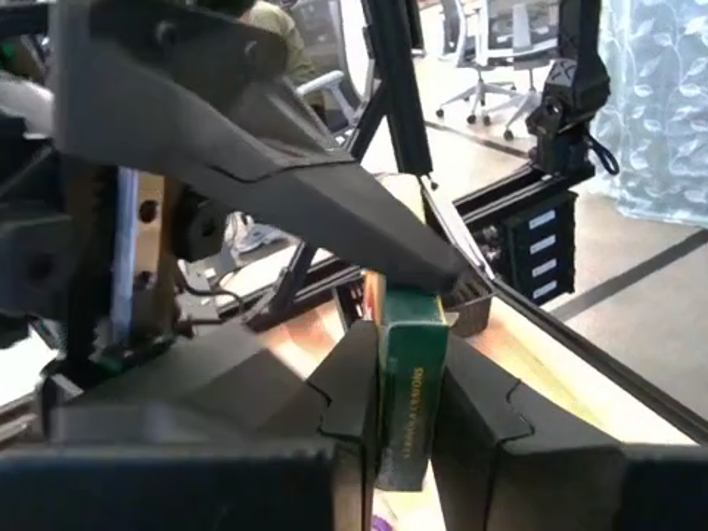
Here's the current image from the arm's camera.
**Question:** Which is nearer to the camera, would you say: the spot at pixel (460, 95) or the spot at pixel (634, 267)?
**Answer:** the spot at pixel (634, 267)

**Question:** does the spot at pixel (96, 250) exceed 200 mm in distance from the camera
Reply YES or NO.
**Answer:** NO

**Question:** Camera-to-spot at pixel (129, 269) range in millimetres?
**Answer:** 119 mm

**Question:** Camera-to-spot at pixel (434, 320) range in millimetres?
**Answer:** 78 mm

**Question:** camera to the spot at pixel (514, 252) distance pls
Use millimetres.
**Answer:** 706 mm

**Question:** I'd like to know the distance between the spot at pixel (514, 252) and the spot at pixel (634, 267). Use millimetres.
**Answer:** 1395 mm

